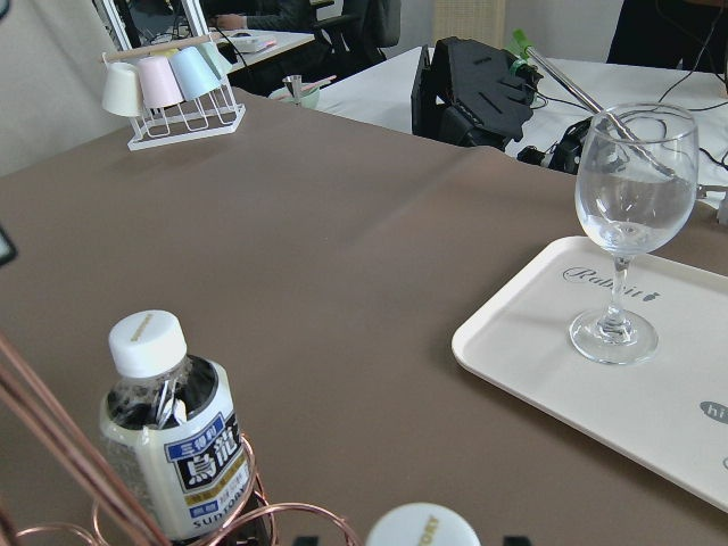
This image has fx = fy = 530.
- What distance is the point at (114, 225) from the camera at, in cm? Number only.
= 81.0
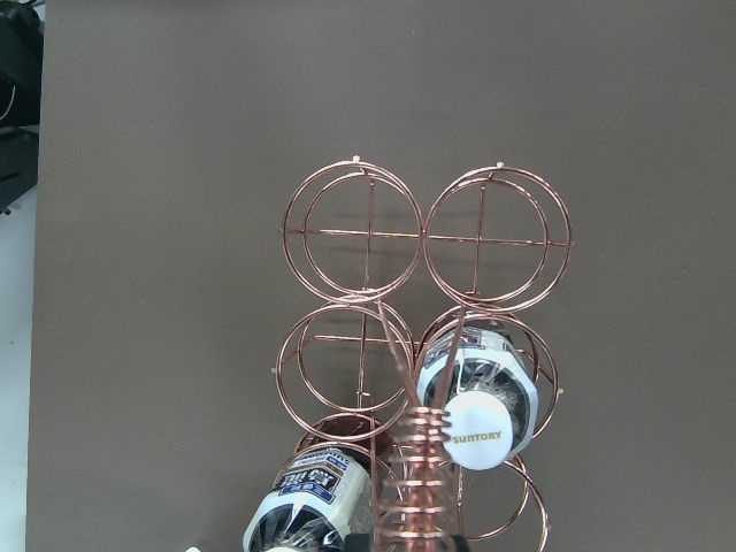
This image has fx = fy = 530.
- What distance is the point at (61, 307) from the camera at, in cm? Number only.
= 46.6
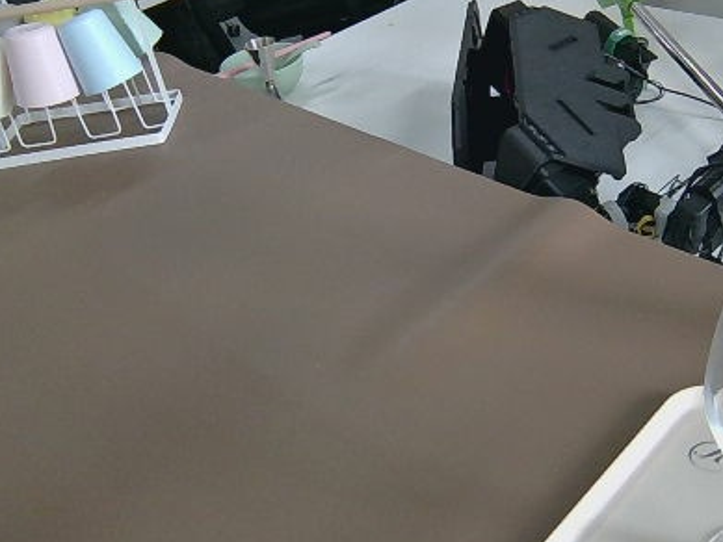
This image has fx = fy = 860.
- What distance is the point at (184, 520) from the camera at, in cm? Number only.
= 59.1
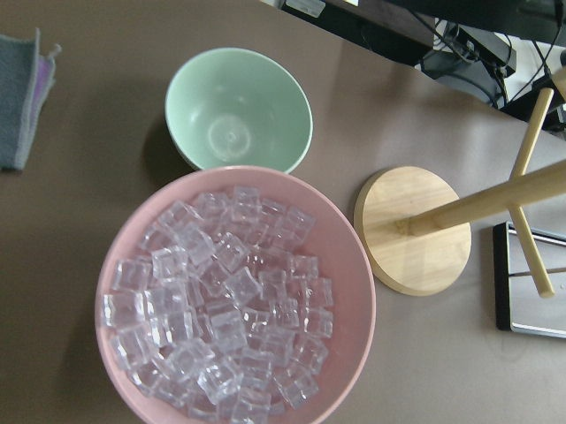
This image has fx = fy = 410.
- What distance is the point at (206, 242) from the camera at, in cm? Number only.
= 33.5
